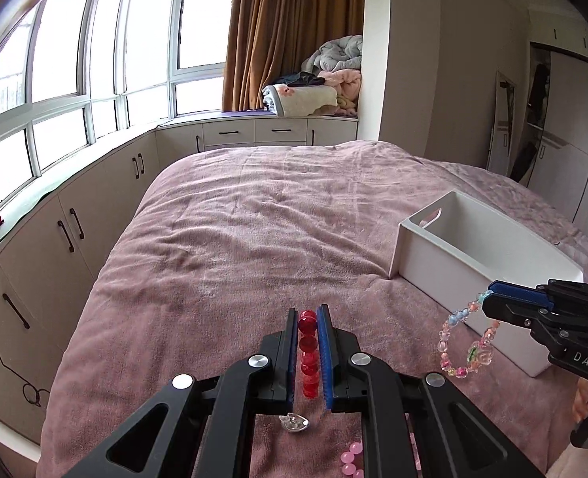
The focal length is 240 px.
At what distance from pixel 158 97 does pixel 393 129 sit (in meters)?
2.04

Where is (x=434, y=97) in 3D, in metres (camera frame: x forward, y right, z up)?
(1.204, 0.905, 0.950)

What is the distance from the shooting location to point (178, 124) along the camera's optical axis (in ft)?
4.60

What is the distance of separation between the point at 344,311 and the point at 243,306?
0.399 ft

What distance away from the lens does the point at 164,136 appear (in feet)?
4.64

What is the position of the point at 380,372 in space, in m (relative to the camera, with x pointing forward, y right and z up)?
(0.068, 0.029, -0.044)

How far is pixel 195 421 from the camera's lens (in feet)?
0.19

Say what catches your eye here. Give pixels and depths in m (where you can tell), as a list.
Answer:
- pink bead bracelet (352, 465)
- red bead bracelet (309, 352)
- pink blanket (261, 237): 0.392 m
- white bin (423, 265): 0.297 m

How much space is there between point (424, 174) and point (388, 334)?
1.566 feet

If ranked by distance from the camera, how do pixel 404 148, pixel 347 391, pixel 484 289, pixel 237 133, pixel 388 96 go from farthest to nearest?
pixel 237 133 > pixel 404 148 > pixel 388 96 > pixel 484 289 > pixel 347 391

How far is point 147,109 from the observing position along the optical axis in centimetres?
177.4

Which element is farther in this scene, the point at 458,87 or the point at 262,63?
the point at 262,63

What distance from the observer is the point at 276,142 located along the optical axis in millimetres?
1604

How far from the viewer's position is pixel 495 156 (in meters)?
1.54

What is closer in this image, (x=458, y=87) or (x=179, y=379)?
(x=179, y=379)

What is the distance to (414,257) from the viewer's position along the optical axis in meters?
0.31

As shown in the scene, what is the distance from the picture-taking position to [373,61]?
3.999 ft

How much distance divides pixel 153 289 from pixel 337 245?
28.3cm
